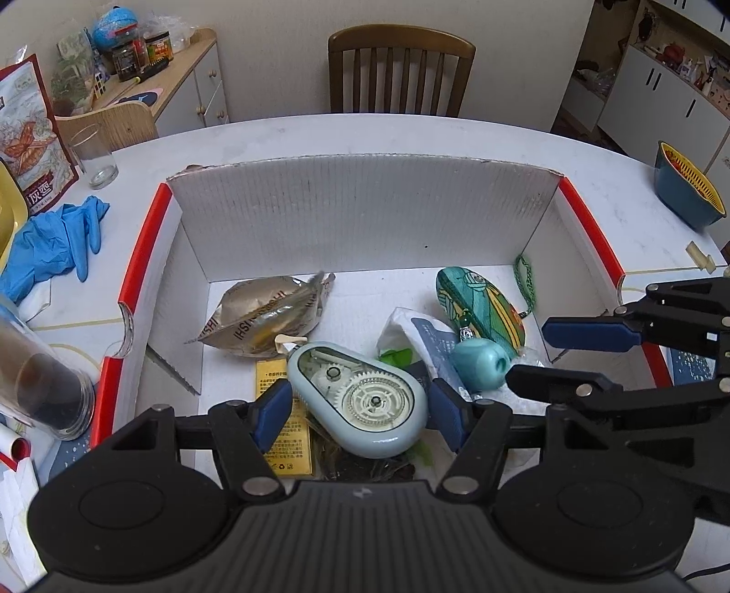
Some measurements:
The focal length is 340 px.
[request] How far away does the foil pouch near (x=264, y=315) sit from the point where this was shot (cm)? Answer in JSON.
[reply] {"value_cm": 19.7}
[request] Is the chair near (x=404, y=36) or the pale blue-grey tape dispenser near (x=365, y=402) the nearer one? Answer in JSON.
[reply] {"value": "pale blue-grey tape dispenser"}
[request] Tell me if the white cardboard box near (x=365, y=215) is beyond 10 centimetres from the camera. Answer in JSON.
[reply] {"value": true}
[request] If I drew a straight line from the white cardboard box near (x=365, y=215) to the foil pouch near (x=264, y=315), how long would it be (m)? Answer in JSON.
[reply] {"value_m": 0.099}
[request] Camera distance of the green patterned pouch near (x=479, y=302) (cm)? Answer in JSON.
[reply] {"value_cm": 21.1}
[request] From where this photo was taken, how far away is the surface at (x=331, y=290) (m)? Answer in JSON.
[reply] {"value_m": 0.271}
